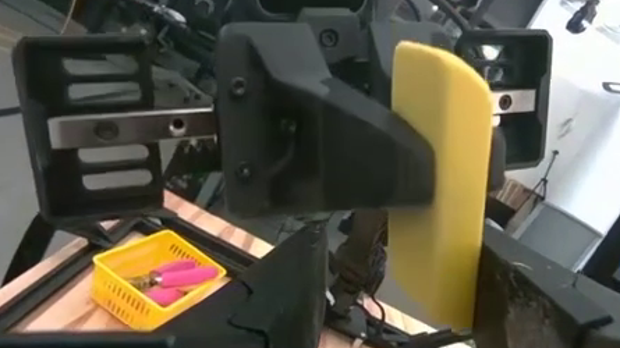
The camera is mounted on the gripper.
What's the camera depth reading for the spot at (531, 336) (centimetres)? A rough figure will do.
7 centimeters.
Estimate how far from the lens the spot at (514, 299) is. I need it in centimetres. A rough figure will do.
7 centimeters.
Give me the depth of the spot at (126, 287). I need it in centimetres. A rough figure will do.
56 centimeters.
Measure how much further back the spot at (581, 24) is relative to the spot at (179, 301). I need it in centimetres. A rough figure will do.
327 centimeters.
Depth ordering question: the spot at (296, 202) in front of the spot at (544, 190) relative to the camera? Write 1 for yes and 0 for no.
1
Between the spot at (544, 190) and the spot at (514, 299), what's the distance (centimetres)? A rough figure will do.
439 centimeters.
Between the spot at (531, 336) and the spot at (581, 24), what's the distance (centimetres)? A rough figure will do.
473 centimeters.
